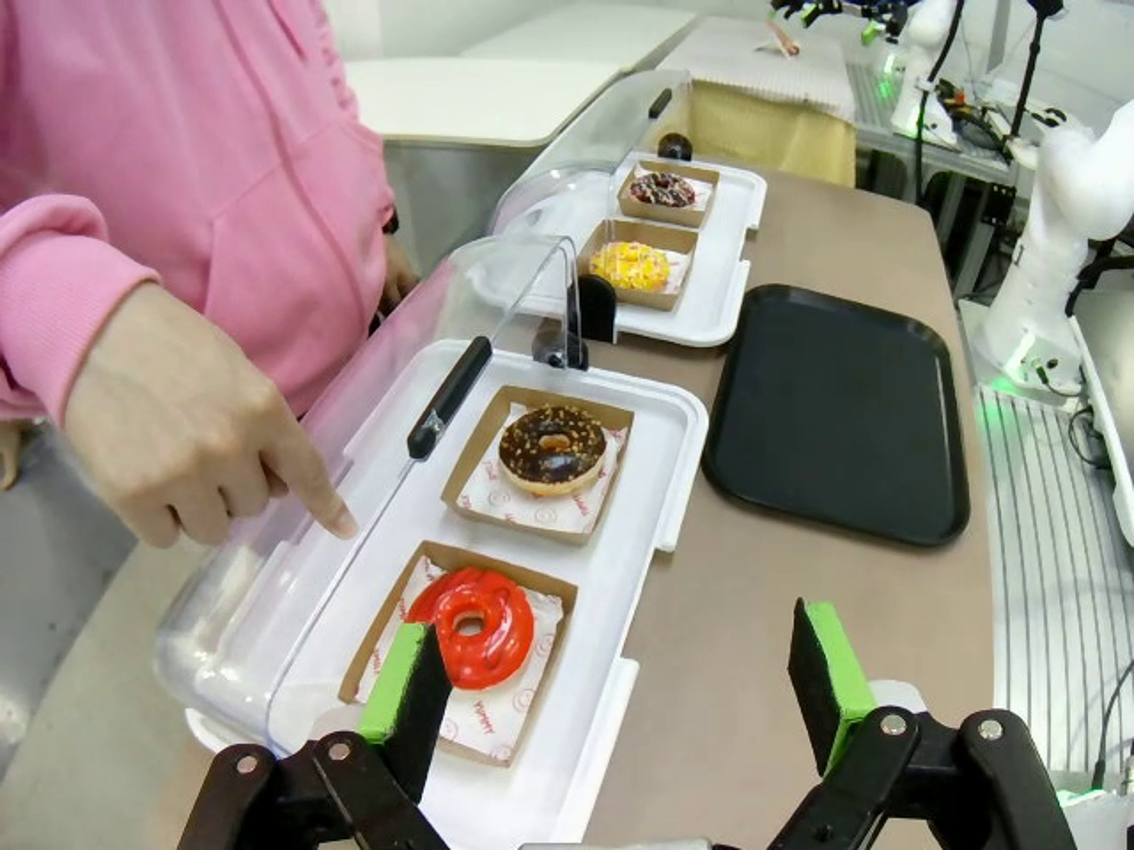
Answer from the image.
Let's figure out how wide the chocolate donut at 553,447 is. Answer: ~3.6 inches
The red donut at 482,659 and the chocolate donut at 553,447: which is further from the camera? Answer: The chocolate donut
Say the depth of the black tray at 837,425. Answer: ~24.0 inches
